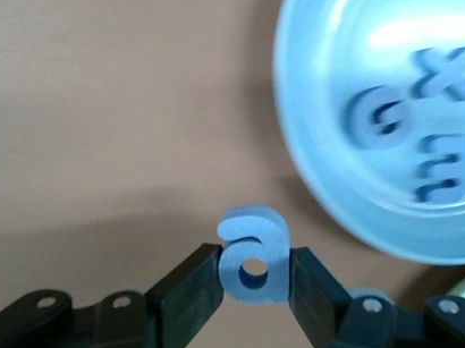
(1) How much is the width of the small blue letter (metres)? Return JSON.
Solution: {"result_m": 0.022}
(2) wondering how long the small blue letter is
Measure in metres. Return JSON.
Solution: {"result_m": 0.033}
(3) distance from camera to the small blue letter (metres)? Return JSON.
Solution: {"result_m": 0.142}
